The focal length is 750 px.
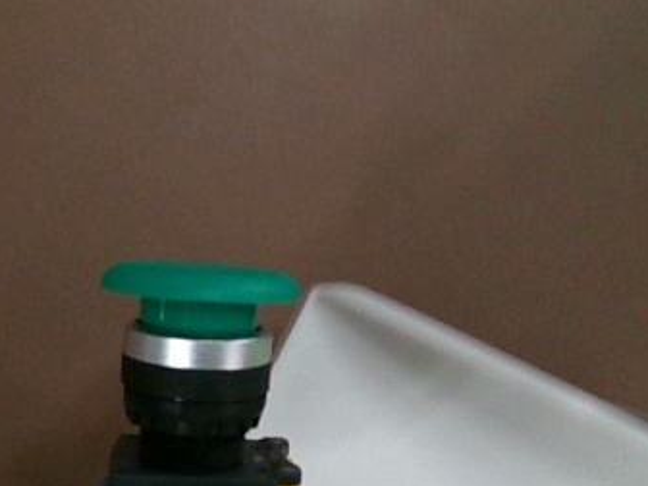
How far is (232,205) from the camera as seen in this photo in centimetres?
31.4

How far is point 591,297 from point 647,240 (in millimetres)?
35

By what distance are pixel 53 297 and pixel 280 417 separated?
0.12 m

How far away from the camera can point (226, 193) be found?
12.32 inches

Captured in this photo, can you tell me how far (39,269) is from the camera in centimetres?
29.8

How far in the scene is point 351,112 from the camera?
32.3 cm

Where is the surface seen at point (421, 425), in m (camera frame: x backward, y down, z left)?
(-0.249, 0.061, -0.032)

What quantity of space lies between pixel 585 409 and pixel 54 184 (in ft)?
0.71

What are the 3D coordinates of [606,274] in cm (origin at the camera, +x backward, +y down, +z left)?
(-34.6, 1.5, -12.3)

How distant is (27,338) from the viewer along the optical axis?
0.30 meters

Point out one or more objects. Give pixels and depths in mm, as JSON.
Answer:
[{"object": "button", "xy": [195, 444], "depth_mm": 127}]

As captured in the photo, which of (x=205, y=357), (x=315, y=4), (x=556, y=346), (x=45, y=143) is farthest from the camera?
(x=556, y=346)

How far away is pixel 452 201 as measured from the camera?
1.088ft

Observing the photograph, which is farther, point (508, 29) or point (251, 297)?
point (508, 29)

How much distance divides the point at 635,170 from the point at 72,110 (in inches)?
9.56

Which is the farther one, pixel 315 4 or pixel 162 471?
pixel 315 4

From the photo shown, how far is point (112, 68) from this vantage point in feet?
0.99

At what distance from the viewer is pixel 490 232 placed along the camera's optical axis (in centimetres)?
33.5
